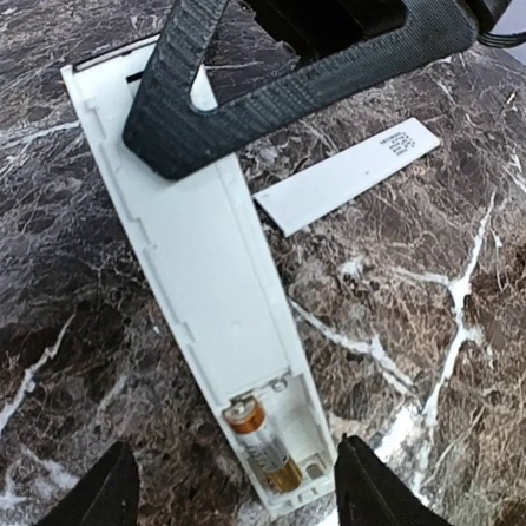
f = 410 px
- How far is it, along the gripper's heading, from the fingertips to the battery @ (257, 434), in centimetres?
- approximately 1.0 centimetres
